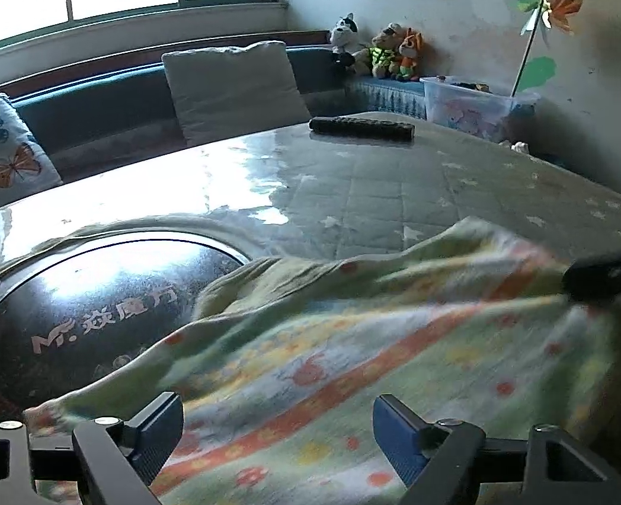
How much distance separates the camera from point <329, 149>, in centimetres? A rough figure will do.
61
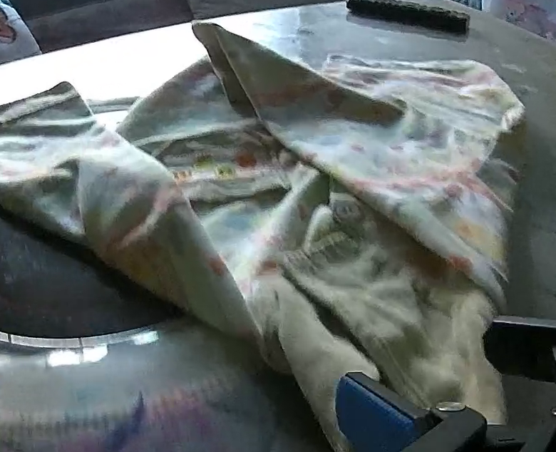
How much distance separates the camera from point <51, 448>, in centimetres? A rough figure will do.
18
